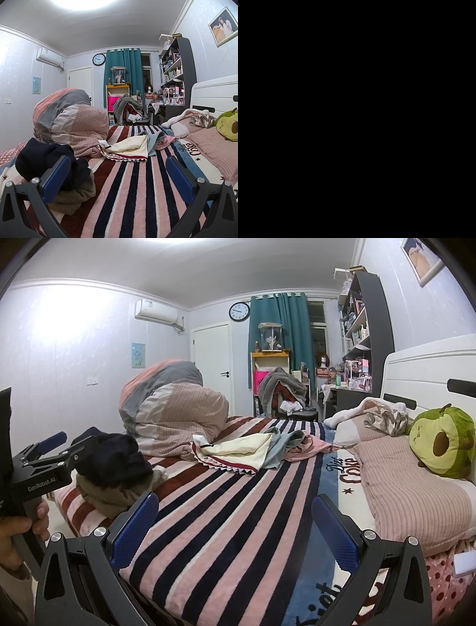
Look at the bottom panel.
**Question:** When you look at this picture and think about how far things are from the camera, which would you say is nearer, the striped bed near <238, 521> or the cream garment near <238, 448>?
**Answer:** striped bed

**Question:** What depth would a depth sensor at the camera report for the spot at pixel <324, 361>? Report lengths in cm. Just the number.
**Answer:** 258.9

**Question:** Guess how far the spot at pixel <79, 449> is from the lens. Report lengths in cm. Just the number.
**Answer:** 13.9

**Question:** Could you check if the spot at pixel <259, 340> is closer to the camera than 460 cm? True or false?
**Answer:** true

